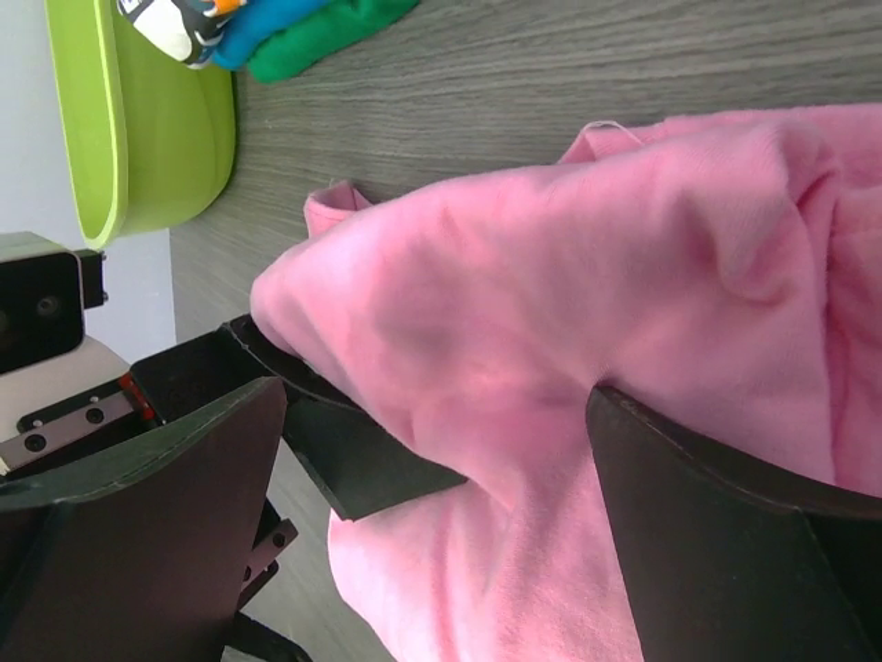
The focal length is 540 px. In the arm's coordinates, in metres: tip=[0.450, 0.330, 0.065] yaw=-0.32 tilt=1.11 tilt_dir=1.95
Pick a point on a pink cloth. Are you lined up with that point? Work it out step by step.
Pink cloth: at (696, 268)
Spot straight below the gripper: (484, 386)
Error right in the picture ≈ 0.062 m
Error up in the picture ≈ 0.035 m
Picture right, in the arm's axes = (cos(yaw), sin(yaw)) = (cos(-0.32), sin(-0.32)) = (0.949, -0.315)
Picture up, in the arm's axes = (-sin(yaw), cos(yaw)) = (0.315, 0.949)
Move = error right × picture right + error up × picture up = 0.062 × (0.949, -0.315) + 0.035 × (0.315, 0.949) = (0.070, 0.014) m
Goal = tip + move = (0.450, 0.330) + (0.070, 0.014) = (0.520, 0.344) m
Distance to move = √(0.070² + 0.014²) = 0.071 m
Lined up (within 0.02 m)? 0.071 ≥ 0.02, so no
